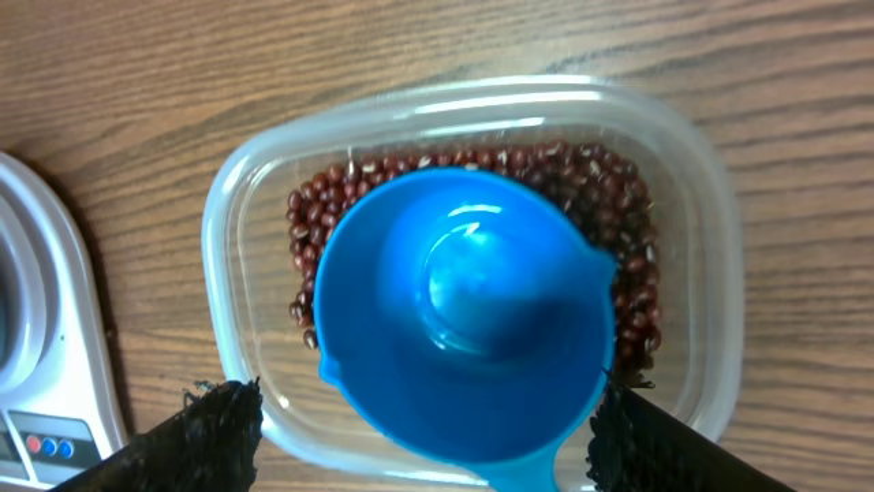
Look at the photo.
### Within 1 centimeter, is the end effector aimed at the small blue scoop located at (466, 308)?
No

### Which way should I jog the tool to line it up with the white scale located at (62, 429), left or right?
Left

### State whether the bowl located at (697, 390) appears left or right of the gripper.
Right

